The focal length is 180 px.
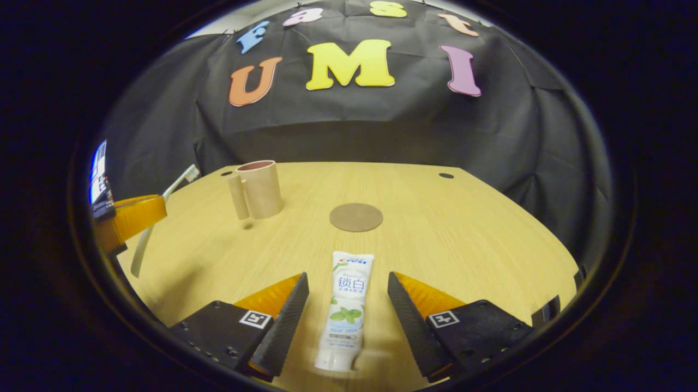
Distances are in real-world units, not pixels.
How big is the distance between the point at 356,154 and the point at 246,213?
0.529 meters

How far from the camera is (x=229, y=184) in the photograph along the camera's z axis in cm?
23.3

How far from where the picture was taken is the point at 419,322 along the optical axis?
67 mm

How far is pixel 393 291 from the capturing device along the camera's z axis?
12.8 cm

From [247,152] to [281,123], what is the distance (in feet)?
0.804

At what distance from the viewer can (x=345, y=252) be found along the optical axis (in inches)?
8.93

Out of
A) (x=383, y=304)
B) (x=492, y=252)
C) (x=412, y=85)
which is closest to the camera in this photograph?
(x=383, y=304)

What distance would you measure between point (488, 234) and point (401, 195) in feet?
0.771

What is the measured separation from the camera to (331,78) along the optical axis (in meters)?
0.546

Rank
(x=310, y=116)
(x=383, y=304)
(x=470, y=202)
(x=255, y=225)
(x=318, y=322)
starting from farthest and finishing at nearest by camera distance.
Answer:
(x=310, y=116) > (x=470, y=202) > (x=255, y=225) > (x=383, y=304) > (x=318, y=322)

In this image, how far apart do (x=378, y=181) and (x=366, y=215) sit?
0.657ft

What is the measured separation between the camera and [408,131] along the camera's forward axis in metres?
0.603

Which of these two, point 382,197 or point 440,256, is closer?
point 440,256

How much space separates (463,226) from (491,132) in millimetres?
585

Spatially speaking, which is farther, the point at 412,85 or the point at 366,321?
the point at 412,85

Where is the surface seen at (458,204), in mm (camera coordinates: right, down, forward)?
(253, 12, 353)

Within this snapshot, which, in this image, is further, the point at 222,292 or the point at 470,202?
the point at 470,202

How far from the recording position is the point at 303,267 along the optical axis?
0.658 feet

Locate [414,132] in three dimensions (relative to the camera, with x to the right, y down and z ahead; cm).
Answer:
(24.9, -30.2, 59.9)

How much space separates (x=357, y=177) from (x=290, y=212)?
10.46 inches

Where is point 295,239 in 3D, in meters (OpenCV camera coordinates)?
(-0.086, 0.069, 0.257)

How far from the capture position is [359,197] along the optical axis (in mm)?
405

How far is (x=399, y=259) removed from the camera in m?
0.214
